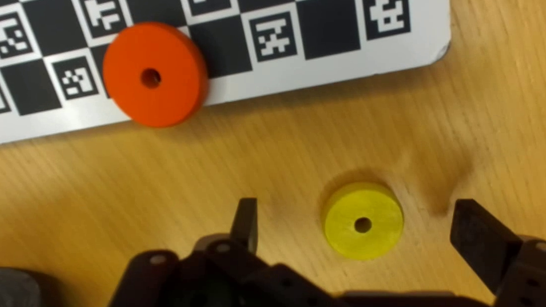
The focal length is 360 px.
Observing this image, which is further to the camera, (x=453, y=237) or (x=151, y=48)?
(x=453, y=237)

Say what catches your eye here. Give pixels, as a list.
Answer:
- yellow ring (363,221)

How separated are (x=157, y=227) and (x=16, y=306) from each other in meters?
0.064

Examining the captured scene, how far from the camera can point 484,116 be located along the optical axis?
0.501 feet

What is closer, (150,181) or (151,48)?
(151,48)

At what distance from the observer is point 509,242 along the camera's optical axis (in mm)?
120

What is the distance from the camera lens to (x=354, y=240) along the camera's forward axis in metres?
0.163

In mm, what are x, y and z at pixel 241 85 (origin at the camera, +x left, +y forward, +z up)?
(12, 140, 26)

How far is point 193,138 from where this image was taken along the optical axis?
16.3 cm

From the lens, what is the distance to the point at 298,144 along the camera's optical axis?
16.1 cm

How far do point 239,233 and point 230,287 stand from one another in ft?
0.086

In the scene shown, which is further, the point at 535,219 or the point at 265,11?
the point at 535,219

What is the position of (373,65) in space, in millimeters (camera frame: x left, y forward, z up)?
(-36, 131, 32)

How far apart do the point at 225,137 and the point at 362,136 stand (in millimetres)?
61

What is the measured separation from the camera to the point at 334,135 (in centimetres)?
15.9

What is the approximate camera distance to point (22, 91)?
152mm

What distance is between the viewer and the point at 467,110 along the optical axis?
0.500 feet

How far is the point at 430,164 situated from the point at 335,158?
43mm
